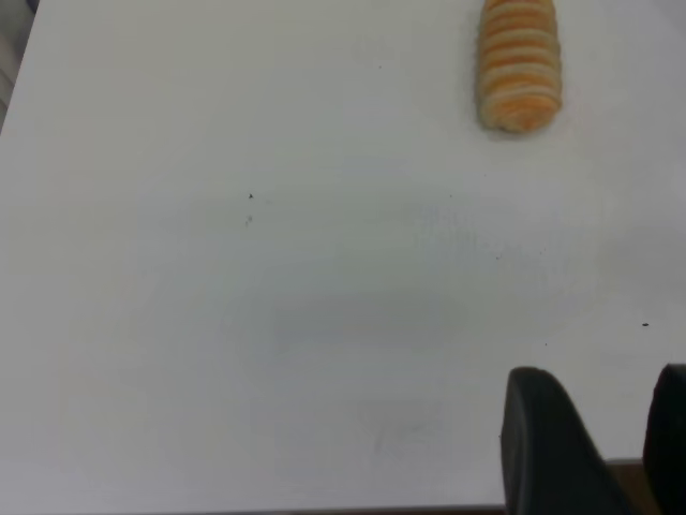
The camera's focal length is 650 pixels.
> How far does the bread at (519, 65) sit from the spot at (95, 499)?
approx 42.8 cm
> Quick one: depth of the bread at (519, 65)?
Looks like 50.8 cm.
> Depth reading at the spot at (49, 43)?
59.6 cm, roughly.
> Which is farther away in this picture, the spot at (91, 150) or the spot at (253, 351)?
The spot at (91, 150), I'd say.
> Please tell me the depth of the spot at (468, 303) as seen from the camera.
Depth: 46.4 cm.
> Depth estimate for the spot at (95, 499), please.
The camera is 41.9 cm from the spot at (95, 499).
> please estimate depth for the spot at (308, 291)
I'd estimate 47.4 cm.
